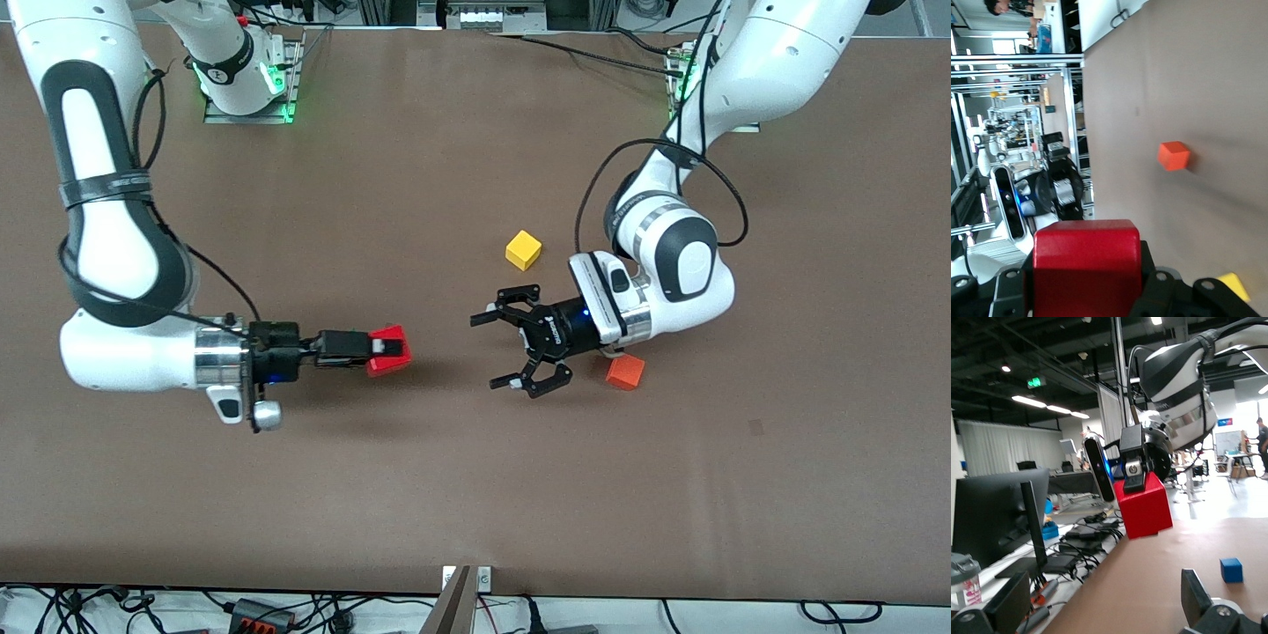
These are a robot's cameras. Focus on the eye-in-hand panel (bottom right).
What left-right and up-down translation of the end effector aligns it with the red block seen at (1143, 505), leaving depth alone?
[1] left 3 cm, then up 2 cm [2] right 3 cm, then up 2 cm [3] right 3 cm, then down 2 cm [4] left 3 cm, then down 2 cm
2

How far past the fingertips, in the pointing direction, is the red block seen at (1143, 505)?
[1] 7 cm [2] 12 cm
2

